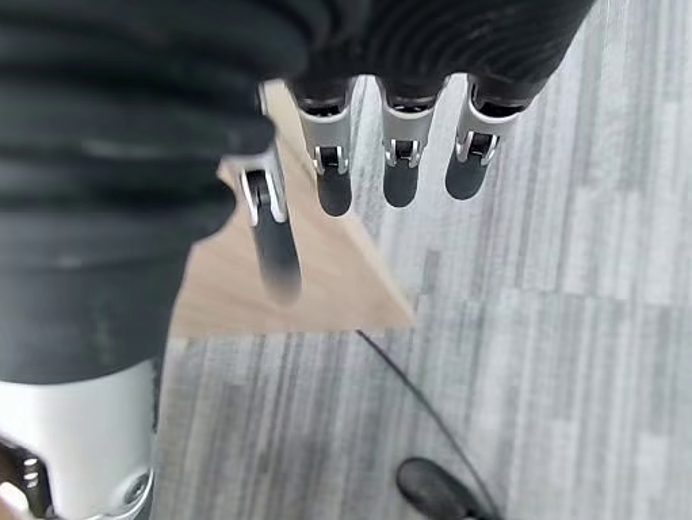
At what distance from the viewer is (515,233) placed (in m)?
0.567

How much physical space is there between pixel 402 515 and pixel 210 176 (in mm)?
556

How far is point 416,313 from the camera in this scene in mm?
562

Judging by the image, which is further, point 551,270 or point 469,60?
point 551,270

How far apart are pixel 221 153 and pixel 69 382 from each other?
0.040 meters

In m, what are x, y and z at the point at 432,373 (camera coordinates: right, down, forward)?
(0.109, 0.145, 0.541)

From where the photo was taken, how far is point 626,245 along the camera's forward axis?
545 mm

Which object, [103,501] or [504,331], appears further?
[504,331]

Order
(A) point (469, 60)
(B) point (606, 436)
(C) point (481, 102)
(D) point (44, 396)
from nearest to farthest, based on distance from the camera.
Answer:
1. (D) point (44, 396)
2. (A) point (469, 60)
3. (C) point (481, 102)
4. (B) point (606, 436)

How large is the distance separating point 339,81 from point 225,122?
4.6 cm

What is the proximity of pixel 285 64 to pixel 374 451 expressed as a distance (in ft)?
1.755

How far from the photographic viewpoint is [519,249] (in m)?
0.562

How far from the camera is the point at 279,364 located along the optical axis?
57.4cm

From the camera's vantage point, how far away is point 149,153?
54mm

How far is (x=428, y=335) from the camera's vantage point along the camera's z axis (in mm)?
553

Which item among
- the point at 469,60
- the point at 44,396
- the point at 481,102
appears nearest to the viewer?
the point at 44,396

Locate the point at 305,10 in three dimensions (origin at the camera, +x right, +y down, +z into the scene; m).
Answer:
(-0.006, -0.036, 0.066)

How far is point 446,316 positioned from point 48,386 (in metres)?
0.529

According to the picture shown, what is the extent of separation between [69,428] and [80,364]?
0.012 meters

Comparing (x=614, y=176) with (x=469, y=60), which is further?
(x=614, y=176)

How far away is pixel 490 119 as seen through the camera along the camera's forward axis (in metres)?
0.131

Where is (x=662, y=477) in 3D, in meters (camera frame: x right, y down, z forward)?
(0.355, 0.244, 0.481)

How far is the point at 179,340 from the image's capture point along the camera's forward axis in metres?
0.606
